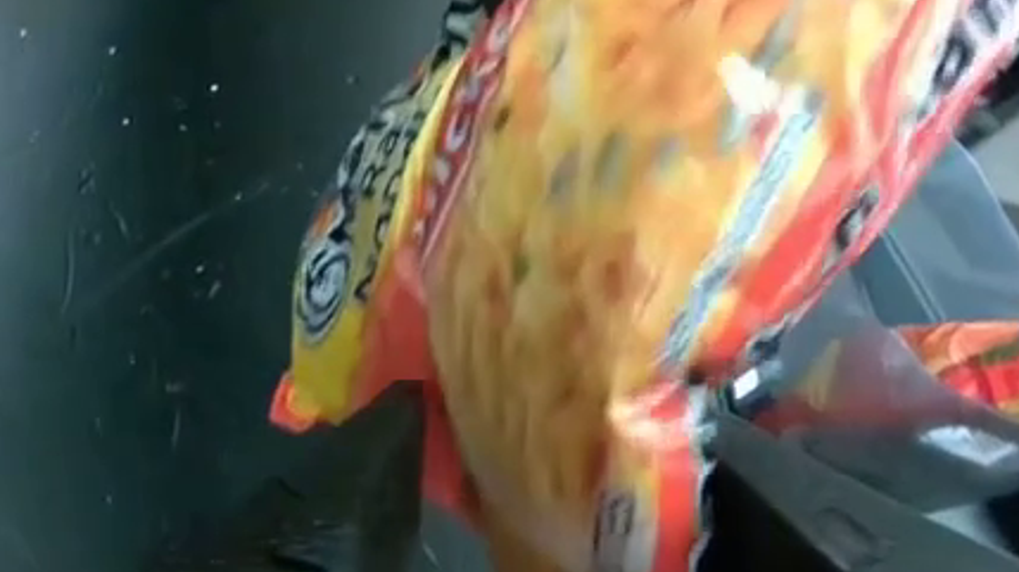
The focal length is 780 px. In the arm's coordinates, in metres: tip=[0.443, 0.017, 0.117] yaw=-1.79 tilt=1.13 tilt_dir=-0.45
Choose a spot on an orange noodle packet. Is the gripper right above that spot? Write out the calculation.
Orange noodle packet: pixel (640, 160)
Spot straight below the gripper: (547, 423)
Offset right in the picture ≈ -0.019 m, after correcting for the viewing angle (in raw pixels, the point is right of the landing spot)
Offset up in the picture ≈ -0.004 m
Picture right, in the arm's axes = (cos(yaw), sin(yaw)) = (cos(-1.79), sin(-1.79)) = (-0.217, -0.976)
Picture up, in the arm's axes = (-sin(yaw), cos(yaw)) = (0.976, -0.217)
Move = offset right · picture right + offset up · picture up = -0.019 · (-0.217, -0.976) + (-0.004) · (0.976, -0.217) = (0.000, 0.019) m
Target = tip + move = (0.443, 0.017) + (0.000, 0.019) = (0.443, 0.036) m
Distance to move = √(0.000² + 0.019²) = 0.019 m
Lined up (within 0.02 m)? 0.019 < 0.02, so yes
